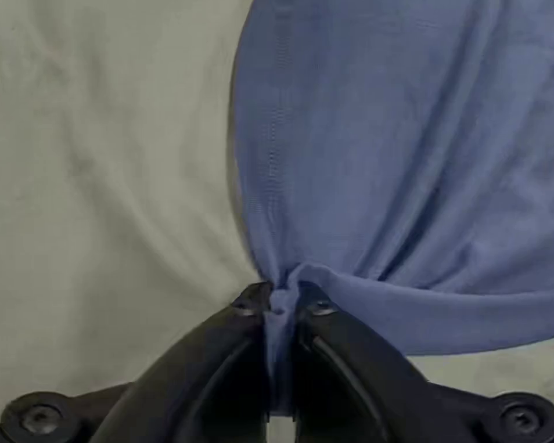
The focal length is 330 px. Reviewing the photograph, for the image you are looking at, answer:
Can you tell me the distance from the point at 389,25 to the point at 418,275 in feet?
0.507

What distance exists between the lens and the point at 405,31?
0.177m

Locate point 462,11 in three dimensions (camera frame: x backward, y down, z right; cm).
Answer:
(-17.9, -14.3, 13.7)

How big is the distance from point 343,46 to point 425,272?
5.57 inches

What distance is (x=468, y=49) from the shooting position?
0.598 ft

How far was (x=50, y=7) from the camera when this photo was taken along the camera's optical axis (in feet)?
0.478

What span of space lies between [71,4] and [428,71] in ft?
0.766

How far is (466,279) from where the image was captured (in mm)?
177

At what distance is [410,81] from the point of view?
0.586 ft

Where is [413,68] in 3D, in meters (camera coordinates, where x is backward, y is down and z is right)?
(-0.179, -0.091, 0.087)

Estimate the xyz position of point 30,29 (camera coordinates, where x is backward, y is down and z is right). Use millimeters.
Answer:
(-143, -109, -157)

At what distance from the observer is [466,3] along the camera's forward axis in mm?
180

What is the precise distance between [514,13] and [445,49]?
0.318 ft

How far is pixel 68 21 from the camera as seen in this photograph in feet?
0.480

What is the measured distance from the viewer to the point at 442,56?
0.180 metres

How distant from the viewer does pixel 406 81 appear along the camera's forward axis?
0.586ft
